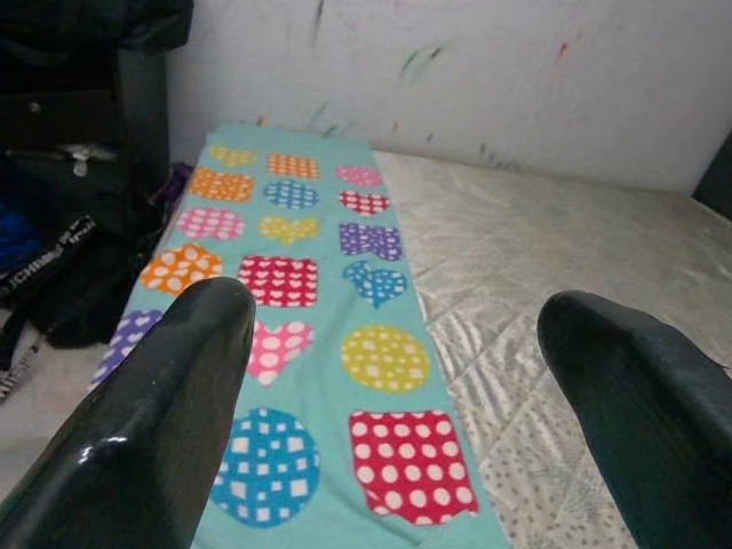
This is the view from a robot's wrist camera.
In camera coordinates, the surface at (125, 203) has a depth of 1070 millimeters.
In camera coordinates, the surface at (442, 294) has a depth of 862 millimeters.
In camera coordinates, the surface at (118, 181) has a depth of 1090 millimeters.
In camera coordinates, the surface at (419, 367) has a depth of 680 millimeters.
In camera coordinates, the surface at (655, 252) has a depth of 1247 millimeters.
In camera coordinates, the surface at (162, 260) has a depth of 754 millimeters.
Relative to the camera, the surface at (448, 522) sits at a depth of 487 millimeters.
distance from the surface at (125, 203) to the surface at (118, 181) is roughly 64 millimeters
